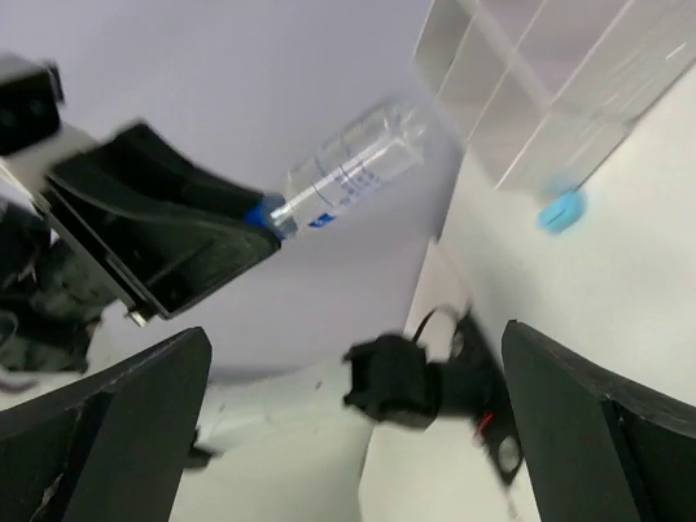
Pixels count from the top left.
1. From where this photo was taken, how far away is pixel (141, 64)? No need to be exact. Tell me briefly.
Roughly 63 centimetres.
2. Find the depth of pixel (126, 77). No need to be exact. Answer in a sentence.
I'd estimate 63 centimetres.
3. Quick one: pixel (620, 144) nearer the lens than pixel (36, 100)? Answer yes or no.
no
4. From the viewpoint of this shot, is pixel (556, 325) under 28 centimetres away? Answer yes or no.
no
5. How far does pixel (210, 438) lie from the point of view of this shot? No need to be exact. Answer in a sentence.
It's about 56 centimetres away.
6. What's the camera depth reading for pixel (639, 137)? No need to be exact. Tell me briefly.
Estimated at 36 centimetres.
7. Pixel (639, 137) and pixel (126, 77): distance? No need to be exact. Tell me briefly.
approx 57 centimetres
